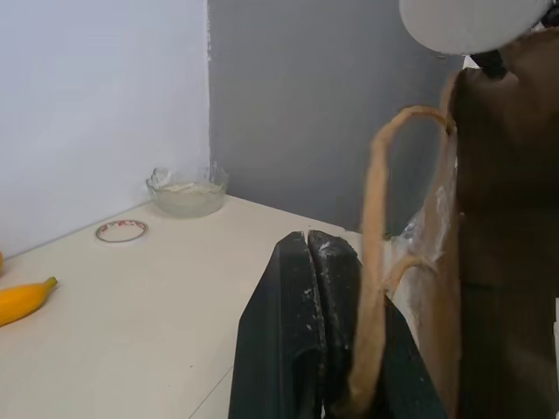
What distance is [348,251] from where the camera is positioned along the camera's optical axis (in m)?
0.078

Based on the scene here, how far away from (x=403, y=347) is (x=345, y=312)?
0.46 inches

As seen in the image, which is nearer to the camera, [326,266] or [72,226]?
[326,266]

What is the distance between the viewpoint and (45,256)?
54.1 cm

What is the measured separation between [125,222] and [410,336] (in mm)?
658

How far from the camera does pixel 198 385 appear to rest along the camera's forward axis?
34.1 cm

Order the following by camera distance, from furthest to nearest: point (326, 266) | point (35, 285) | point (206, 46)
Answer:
point (206, 46) → point (35, 285) → point (326, 266)

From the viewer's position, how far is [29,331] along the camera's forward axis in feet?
1.310

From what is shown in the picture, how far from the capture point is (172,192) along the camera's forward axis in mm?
652

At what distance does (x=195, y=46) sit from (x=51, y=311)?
57.9 cm

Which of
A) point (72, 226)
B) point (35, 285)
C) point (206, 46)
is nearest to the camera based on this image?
point (35, 285)

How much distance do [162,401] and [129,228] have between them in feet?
1.220

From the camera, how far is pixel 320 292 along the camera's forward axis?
0.067 metres

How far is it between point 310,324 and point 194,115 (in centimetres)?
77.5

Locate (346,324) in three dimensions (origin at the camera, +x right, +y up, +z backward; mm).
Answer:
(12, -20, -61)

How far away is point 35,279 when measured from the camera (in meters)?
0.484

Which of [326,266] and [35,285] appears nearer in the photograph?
[326,266]

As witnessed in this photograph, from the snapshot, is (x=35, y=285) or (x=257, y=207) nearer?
(x=35, y=285)

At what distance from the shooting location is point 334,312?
0.063 meters

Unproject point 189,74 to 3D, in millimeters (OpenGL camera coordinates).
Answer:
(-191, 301, -737)

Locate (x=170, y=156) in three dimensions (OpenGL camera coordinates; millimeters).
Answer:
(-233, 125, -747)

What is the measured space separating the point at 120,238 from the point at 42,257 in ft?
0.379

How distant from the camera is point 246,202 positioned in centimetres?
74.2
